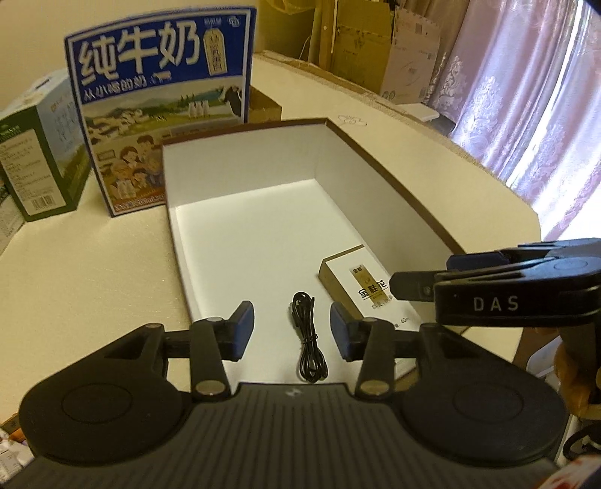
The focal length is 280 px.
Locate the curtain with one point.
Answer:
(526, 113)

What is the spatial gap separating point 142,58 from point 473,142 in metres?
1.63

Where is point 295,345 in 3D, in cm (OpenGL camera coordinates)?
(0.3, -11.2, -28.1)

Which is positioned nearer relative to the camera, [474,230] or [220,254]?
[220,254]

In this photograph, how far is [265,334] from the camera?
0.29 meters

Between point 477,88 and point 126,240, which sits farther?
point 477,88

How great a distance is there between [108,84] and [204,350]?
1.057 feet

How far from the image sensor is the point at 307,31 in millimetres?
1086

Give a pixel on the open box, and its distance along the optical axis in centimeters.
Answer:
(374, 198), 34.8 centimeters

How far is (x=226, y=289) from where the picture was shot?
1.045 ft

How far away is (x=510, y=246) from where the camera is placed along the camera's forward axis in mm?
436

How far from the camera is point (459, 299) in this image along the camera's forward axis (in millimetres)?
102

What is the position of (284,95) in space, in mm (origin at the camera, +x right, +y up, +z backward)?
(-23, 413, -738)

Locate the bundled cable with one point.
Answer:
[306, 339]

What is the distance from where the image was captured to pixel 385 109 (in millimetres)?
782

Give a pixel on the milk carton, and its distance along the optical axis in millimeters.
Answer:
[162,102], 286 millimeters

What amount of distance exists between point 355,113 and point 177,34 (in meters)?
0.59

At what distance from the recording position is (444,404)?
0.05m

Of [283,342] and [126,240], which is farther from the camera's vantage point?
[126,240]

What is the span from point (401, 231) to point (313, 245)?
121 millimetres

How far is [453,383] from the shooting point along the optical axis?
0.180 feet
